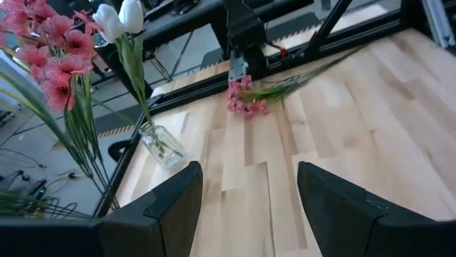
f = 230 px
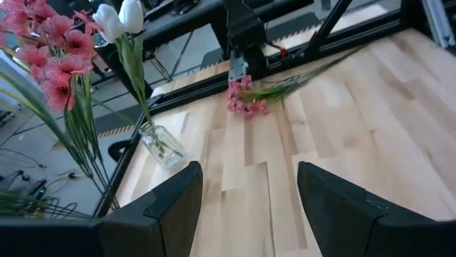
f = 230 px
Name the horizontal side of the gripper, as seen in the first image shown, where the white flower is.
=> Left.
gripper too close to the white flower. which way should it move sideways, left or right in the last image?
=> Right.
